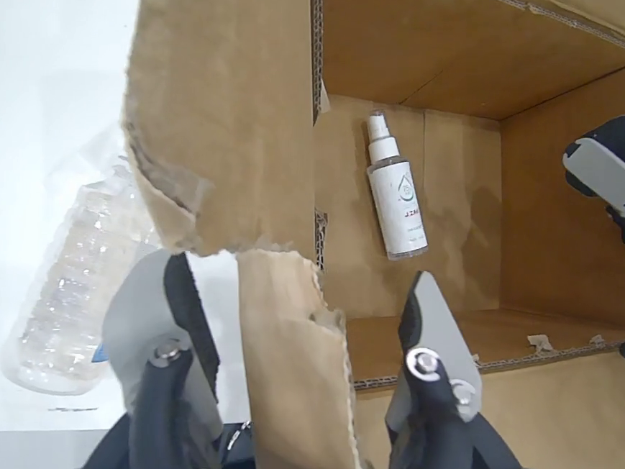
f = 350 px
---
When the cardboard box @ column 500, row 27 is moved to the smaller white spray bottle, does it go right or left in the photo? Left
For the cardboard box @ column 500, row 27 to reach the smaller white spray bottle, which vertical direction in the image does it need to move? Down
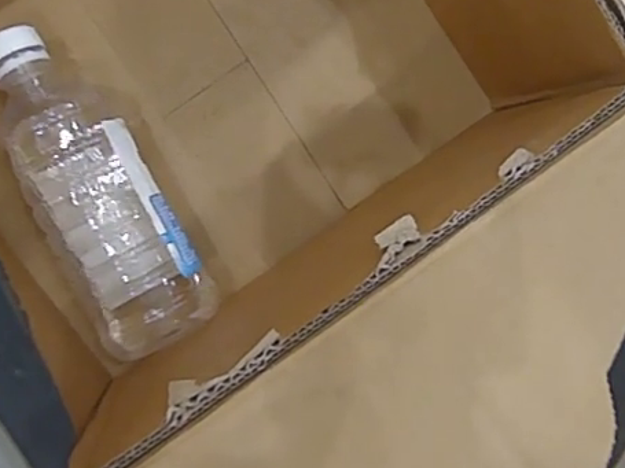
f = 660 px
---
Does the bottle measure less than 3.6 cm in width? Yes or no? No
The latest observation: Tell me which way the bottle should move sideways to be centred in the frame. Right
